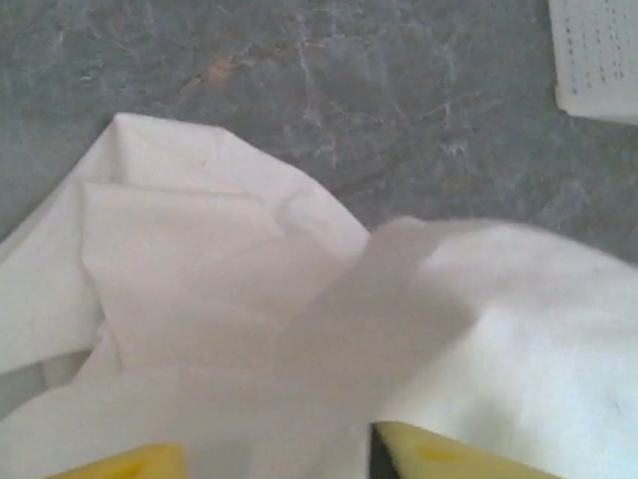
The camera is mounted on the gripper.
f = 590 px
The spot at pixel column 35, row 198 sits 0.234 meters from the camera.
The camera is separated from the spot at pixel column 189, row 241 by 0.252 meters.
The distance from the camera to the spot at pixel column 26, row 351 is 0.211 meters.
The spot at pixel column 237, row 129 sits 0.307 meters from the camera.
